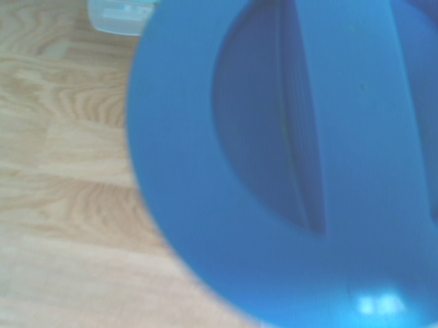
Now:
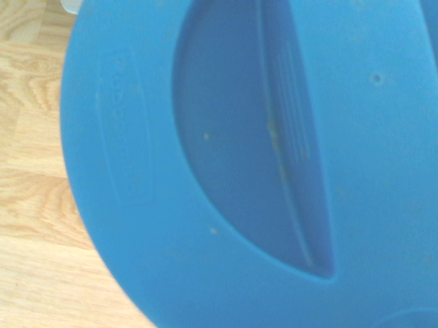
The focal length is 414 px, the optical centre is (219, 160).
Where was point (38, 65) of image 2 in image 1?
[67, 77]
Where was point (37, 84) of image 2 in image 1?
[66, 95]
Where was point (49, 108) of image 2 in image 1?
[77, 117]
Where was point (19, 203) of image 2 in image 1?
[48, 206]
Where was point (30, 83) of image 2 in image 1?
[60, 94]
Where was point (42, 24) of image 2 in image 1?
[71, 40]
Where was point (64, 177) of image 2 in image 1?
[90, 181]
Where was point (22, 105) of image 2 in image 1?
[52, 115]
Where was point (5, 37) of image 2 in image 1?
[37, 53]
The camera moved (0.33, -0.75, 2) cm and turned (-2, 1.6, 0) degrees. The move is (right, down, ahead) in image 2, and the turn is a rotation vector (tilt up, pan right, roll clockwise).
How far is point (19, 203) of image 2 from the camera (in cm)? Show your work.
In image 1: (48, 206)
Lens distortion: small
With the camera's turn undone = (48, 206) rotated by (2, -1.6, 0) degrees = (35, 192)
Disparity in x = 35 - 19 = 16 px
Pixels from centre = 35 - 219 = -184 px
Depth = (focal length · move right - pixels from centre · move ahead) / disparity = (414 · 0.33 - (-184) · 2) / 16 = (136.62 - (-368)) / 16 = 504.62 / 16 = 31.5 cm
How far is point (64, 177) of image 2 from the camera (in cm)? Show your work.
In image 1: (90, 181)
Lens distortion: small
With the camera's turn undone = (90, 181) rotated by (2, -1.6, 0) degrees = (77, 167)
Disparity in x = 77 - 64 = 13 px
Pixels from centre = 77 - 219 = -142 px
Depth = (focal length · move right - pixels from centre · move ahead) / disparity = (414 · 0.33 - (-142) · 2) / 13 = (136.62 - (-284)) / 13 = 420.62 / 13 = 32.4 cm
